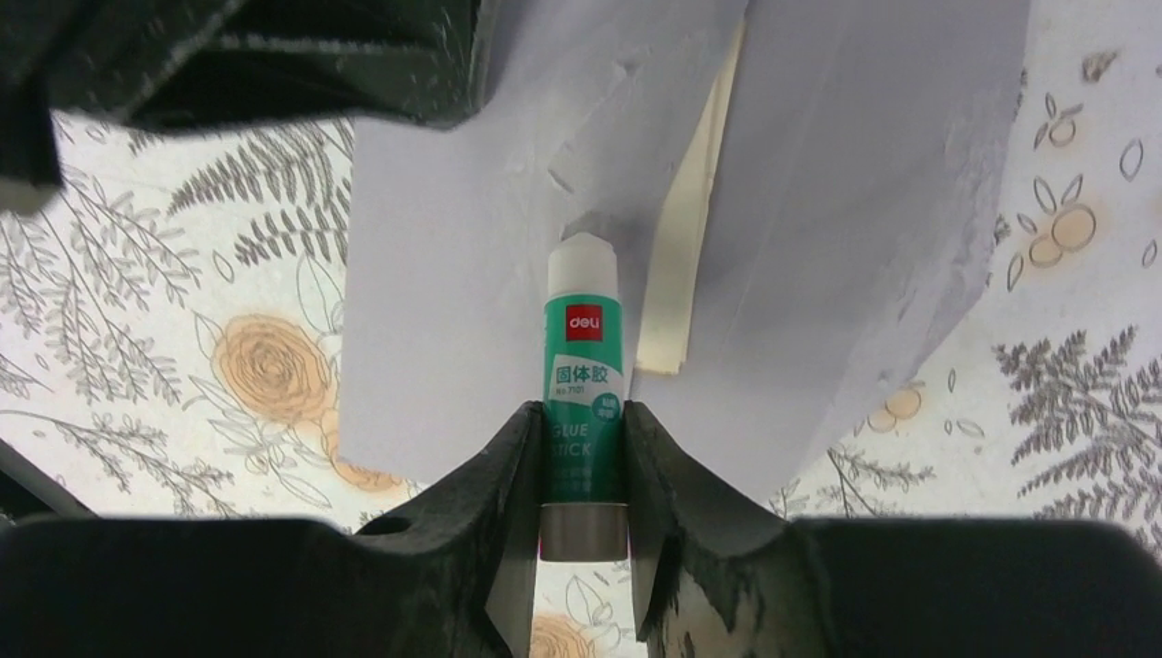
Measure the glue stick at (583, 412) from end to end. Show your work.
Actual span ≈ 7.6 cm
Endpoints: (583, 233), (583, 561)
Apparent span = 561 - 233 = 328 px
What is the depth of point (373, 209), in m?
0.162
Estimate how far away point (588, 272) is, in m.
0.142
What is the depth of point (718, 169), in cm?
14.8
